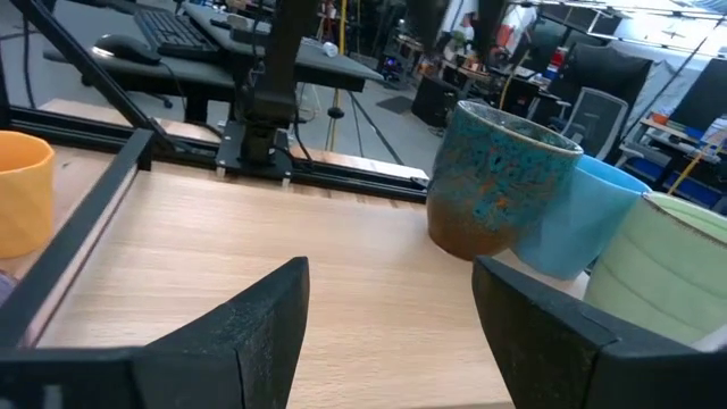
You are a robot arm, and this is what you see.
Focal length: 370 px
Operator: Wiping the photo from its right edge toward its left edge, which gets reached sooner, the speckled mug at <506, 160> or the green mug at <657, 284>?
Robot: the green mug
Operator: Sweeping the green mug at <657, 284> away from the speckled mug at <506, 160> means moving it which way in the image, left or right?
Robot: right
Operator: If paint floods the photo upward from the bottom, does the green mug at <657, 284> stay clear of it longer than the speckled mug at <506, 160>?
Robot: no
